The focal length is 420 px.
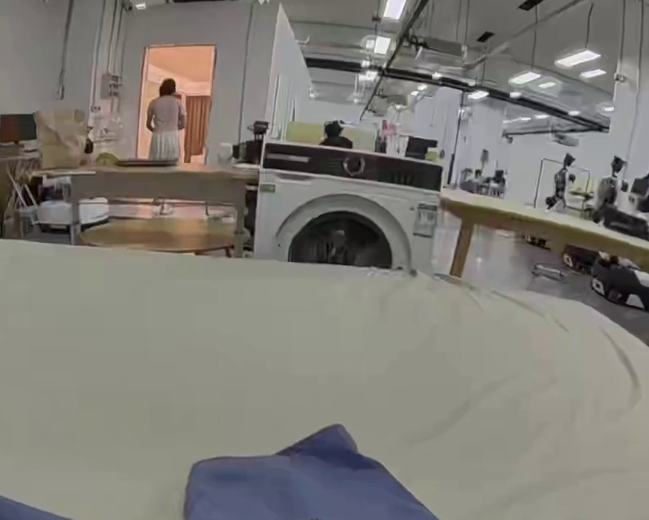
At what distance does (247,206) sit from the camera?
1.65m

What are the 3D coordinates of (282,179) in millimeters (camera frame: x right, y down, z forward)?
(-131, -259, 1335)

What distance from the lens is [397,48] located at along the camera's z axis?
7.44m

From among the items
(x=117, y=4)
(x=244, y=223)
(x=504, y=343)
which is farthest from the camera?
(x=117, y=4)

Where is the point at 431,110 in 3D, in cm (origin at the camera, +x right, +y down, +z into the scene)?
(192.3, -277.6, 739.6)

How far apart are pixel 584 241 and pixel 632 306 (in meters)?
2.94

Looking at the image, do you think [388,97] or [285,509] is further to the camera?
[388,97]

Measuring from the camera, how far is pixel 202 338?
1.696ft

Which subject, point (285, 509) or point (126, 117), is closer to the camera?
point (285, 509)

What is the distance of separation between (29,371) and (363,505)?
0.38 meters

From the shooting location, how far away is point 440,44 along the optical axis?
296.74 inches

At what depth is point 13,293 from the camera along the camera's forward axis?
0.60 meters

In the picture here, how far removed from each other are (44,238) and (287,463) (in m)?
3.97

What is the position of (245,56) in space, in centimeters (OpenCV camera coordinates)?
(-112.5, -303.8, 583.8)

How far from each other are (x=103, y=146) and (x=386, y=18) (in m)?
6.98

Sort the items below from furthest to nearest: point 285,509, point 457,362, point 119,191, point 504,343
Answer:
point 119,191, point 504,343, point 457,362, point 285,509

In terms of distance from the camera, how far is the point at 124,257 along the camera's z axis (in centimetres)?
87.1

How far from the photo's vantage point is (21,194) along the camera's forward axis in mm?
3696

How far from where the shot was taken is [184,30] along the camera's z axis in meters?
5.69

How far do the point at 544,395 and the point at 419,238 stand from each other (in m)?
0.94

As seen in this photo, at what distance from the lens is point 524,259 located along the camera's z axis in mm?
4802

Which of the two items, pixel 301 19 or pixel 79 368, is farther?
pixel 301 19

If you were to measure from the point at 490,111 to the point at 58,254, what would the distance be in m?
7.92
